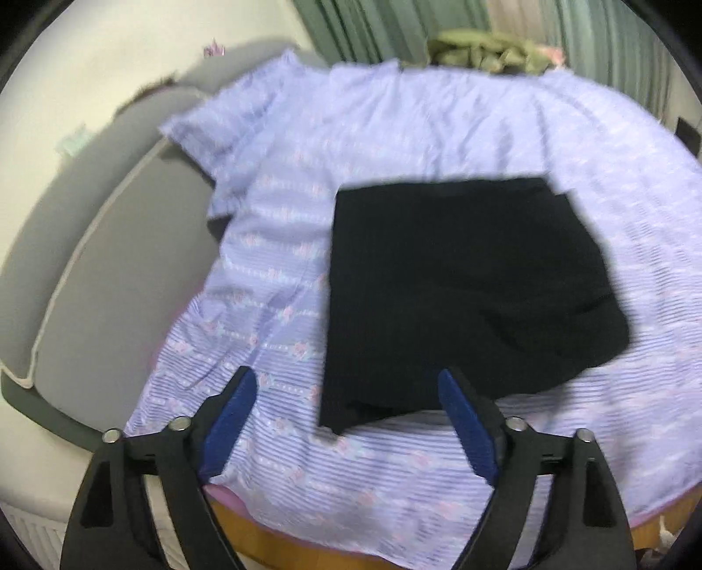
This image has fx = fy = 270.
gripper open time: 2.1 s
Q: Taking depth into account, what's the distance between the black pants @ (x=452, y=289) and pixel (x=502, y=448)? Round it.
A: 18 centimeters
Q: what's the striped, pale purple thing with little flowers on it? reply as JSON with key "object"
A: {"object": "bedsheet"}
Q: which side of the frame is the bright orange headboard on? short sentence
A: The padded headboard-like piece on the left is grey, not bright orange.
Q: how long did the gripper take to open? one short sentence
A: The gripper open time was 2.1 s.
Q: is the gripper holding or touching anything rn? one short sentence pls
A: The gripper isn't holding anything; its jaws are open and empty.
